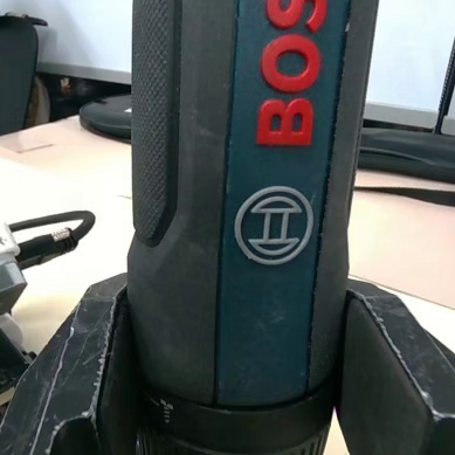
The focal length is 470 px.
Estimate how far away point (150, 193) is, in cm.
6.7
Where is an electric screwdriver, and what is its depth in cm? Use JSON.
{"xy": [252, 53], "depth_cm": 5.9}
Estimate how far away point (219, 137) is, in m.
0.06
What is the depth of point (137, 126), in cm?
6.8
